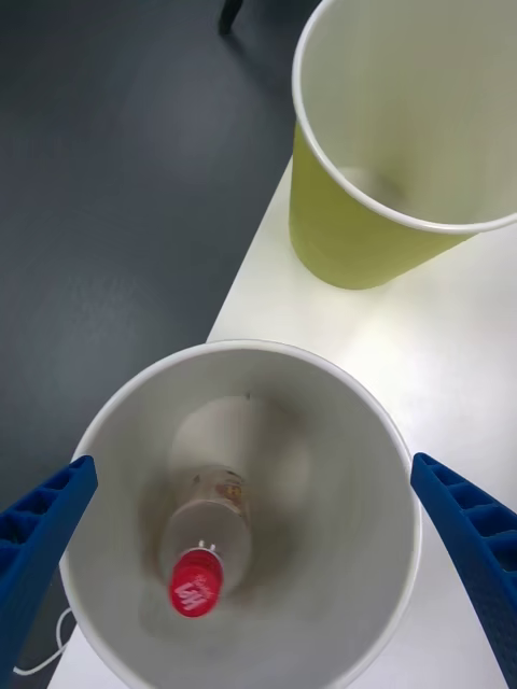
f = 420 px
Where along the depth axis is pixel (x=340, y=632), counting from the camera in inches? Answer in JSON. -> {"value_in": 10.3}
Estimate the distance between the camera and pixel (x=457, y=280). Use inches. Answer in JSON. -> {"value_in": 20.2}
Pixel (x=465, y=306) is how far from the camera in inches? Answer in JSON. -> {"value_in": 20.0}
